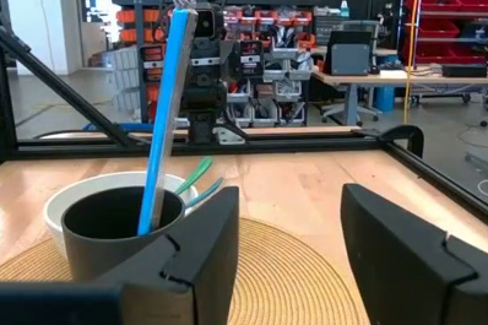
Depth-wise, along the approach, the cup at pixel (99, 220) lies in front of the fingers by 13.8 centimetres.
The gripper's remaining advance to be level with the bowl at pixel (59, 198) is 26.0 centimetres.
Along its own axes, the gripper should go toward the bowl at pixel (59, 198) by 20.9 centimetres left and 15.2 centimetres down.
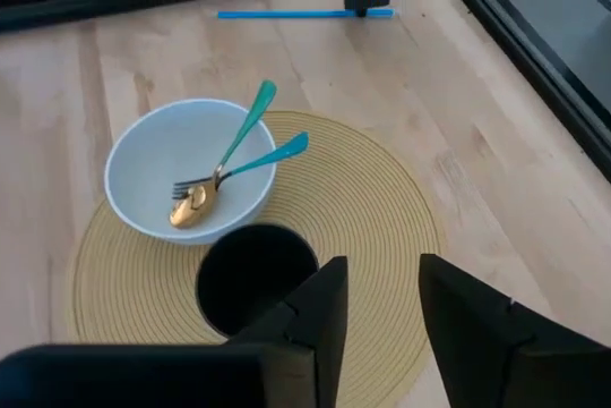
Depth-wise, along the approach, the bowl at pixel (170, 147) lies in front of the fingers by 27.0 centimetres.
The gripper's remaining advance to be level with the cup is 13.6 centimetres.
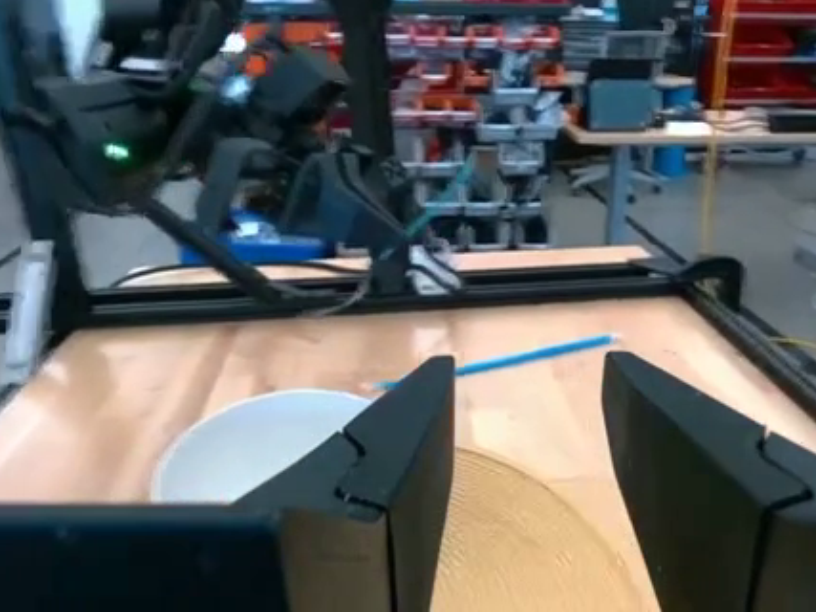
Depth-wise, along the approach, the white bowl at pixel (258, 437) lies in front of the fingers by 27.3 centimetres.
